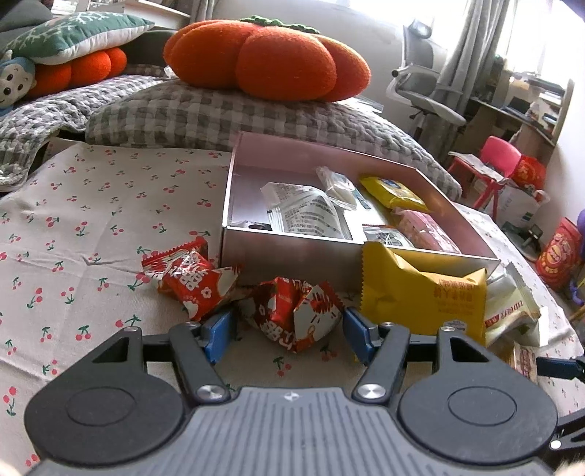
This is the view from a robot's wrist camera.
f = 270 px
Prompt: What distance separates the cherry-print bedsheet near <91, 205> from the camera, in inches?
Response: About 8.5 in.

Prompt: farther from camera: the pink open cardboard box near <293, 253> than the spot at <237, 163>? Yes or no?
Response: No.

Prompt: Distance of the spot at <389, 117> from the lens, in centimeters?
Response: About 204.8 cm.

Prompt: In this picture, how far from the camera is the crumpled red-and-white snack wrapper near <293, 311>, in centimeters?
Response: About 13.8 cm.

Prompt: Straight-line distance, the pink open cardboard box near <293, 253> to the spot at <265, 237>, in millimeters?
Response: About 20 mm.

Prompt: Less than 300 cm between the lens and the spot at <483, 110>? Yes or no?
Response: Yes.

